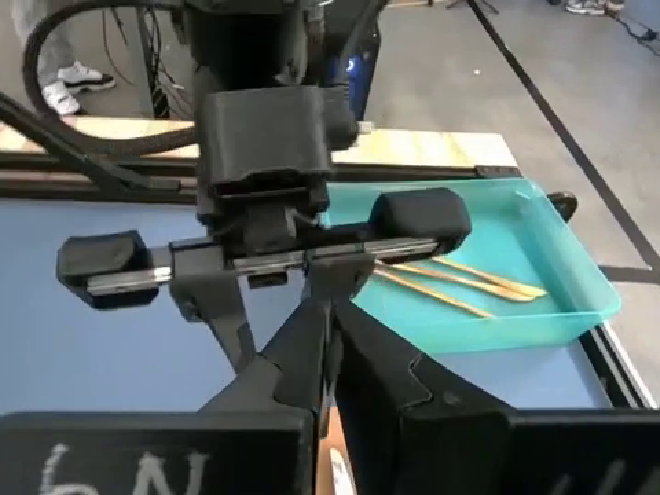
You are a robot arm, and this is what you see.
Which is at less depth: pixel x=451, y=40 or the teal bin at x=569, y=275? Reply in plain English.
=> Between pixel x=451, y=40 and the teal bin at x=569, y=275, the one closer to the camera is the teal bin at x=569, y=275.
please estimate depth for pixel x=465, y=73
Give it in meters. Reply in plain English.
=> The camera is separated from pixel x=465, y=73 by 2.76m.
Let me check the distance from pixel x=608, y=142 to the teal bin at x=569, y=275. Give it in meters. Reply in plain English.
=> The distance of pixel x=608, y=142 from the teal bin at x=569, y=275 is about 2.24m.
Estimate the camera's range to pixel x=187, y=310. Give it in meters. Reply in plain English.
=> Looking through the camera, pixel x=187, y=310 is about 0.21m away.
